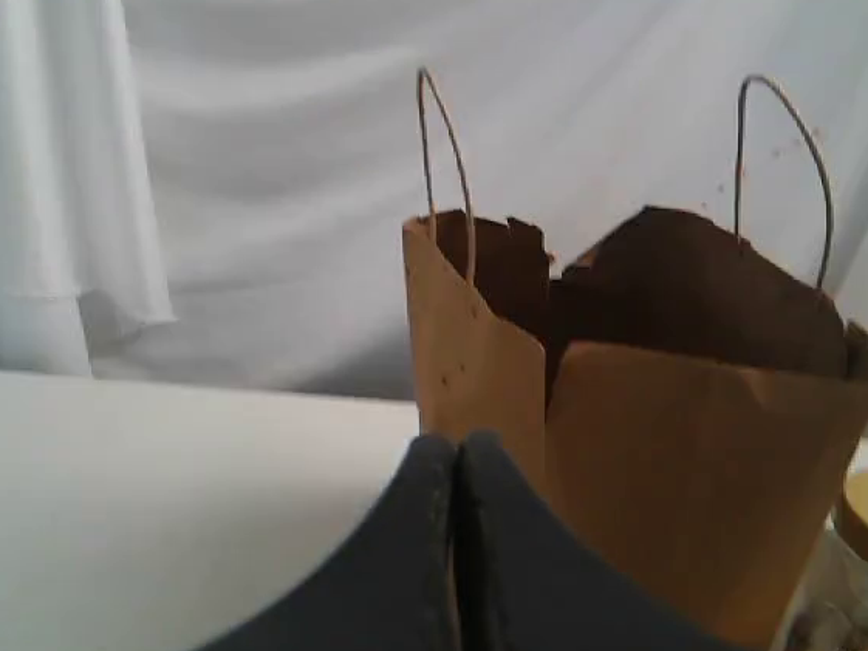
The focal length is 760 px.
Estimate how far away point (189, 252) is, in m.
0.837
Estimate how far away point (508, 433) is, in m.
0.369
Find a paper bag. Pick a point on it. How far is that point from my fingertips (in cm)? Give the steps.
Where the fingertips would meet: at (460, 517), depth ~ 12.0 cm
Paper bag: at (681, 391), depth ~ 32.9 cm
Forward = object depth - fingertip depth = 32.9 - 12.0 = 20.9 cm
Right of the fingertips ~ 9.8 cm
Down from the fingertips ~ 0.1 cm
Straight-line distance = sqrt(forward**2 + right**2 + down**2) = sqrt(20.9**2 + 9.8**2 + 0.1**2) = 23.1 cm
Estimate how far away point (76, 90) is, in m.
0.724
